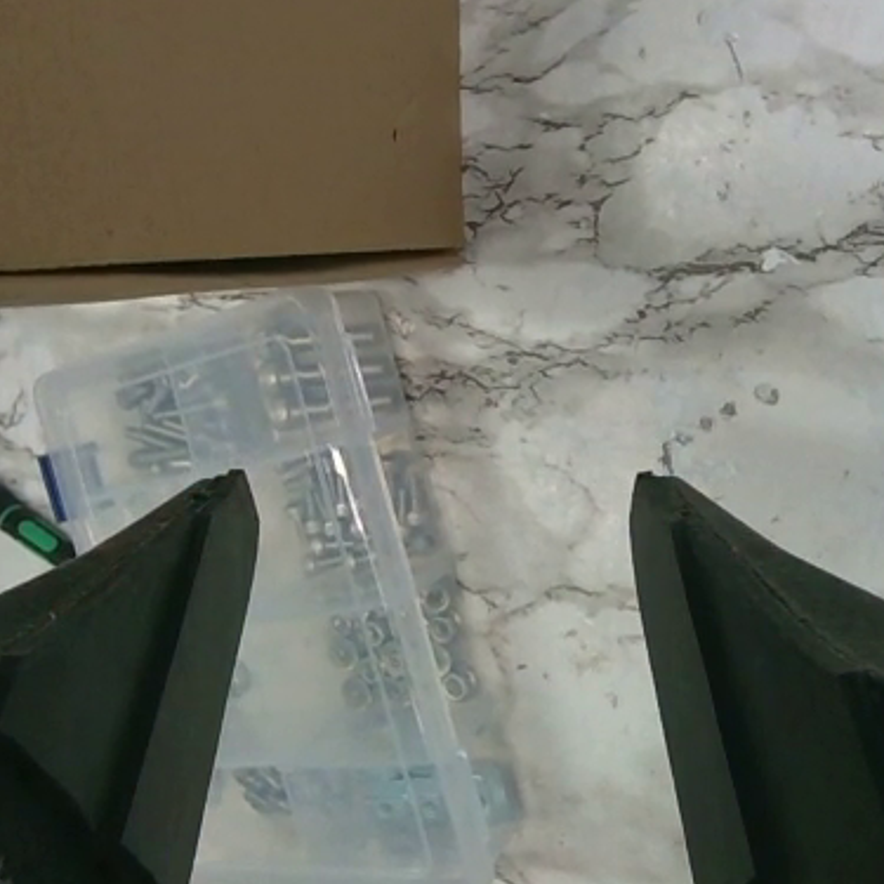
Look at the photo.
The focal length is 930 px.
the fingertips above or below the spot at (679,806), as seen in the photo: Above.
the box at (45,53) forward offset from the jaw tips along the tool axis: 6.6 cm.
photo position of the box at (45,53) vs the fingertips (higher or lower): Higher.
